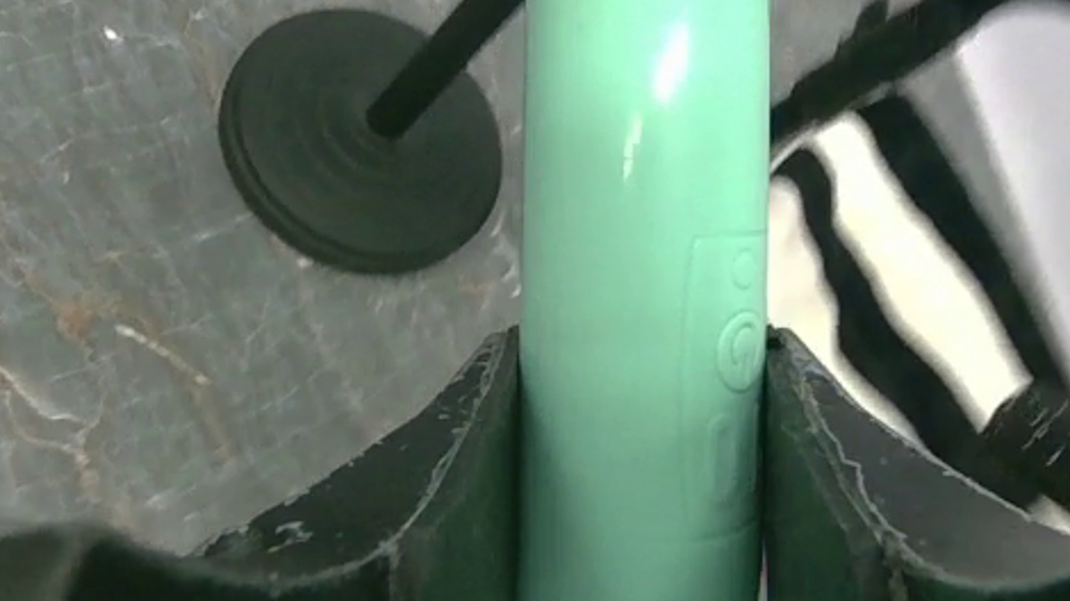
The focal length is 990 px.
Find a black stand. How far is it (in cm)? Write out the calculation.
Pixel: (356, 114)
Edge pixels: (361, 11), (463, 244)
Apparent span = sqrt((463 - 361)^2 + (244 - 11)^2) = 254 px
Actual span: about 10.3 cm
Depth = focal length * actual span / apparent span = 990 * 10.3 / 254 = 40.1 cm
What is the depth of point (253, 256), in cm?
35.4
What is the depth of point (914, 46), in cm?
34.3
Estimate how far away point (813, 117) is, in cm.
38.2
